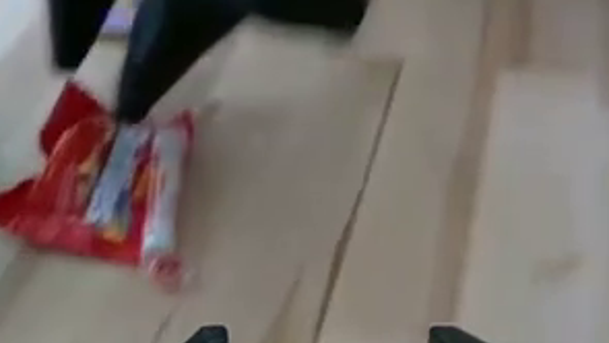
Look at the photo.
Let me know whether pixel column 482, row 166 is farther from the camera than 5 inches.
Yes
the camera and pixel column 403, row 222 less than 5 inches apart?
No
Looking at this photo, what's the depth of pixel column 498, row 217, in inches?
It's 10.2 inches away.
In this picture, how far from the camera is pixel column 176, row 102, in inches?
It's 12.9 inches away.
Tell me if pixel column 269, row 40 is farther away than pixel column 496, row 232.
Yes
I need the actual distance from pixel column 482, row 166 to pixel column 403, row 222, not the on-screen one. Answer in inches.
The distance is about 1.7 inches.
